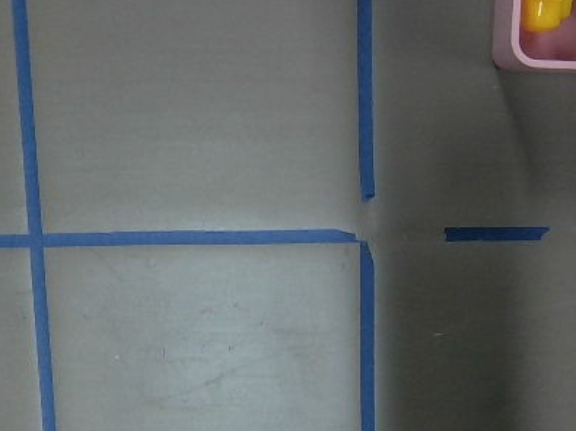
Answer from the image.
Where along the depth axis is the spot at pixel x=282, y=386, counting from the camera? Tell me briefly.
Answer:
The depth of the spot at pixel x=282, y=386 is 0.507 m.
Please compute the straight-line distance between the spot at pixel x=290, y=48 and the spot at pixel x=95, y=34. Answer in a sentence.
Answer:
Between the spot at pixel x=290, y=48 and the spot at pixel x=95, y=34, the distance is 0.138 m.
Can you estimate how far the spot at pixel x=573, y=214 is from the spot at pixel x=387, y=278? Answer in a sentence.
Answer:
In the real scene, the spot at pixel x=387, y=278 and the spot at pixel x=573, y=214 are separated by 0.142 m, point to point.
From this vantage point, how far off is the spot at pixel x=95, y=34? Answer in a sentence.
Answer:
The range from the camera to the spot at pixel x=95, y=34 is 0.489 m.
What's the camera's distance to the spot at pixel x=570, y=348? Answer in a sentence.
Answer:
The spot at pixel x=570, y=348 is at a depth of 0.479 m.
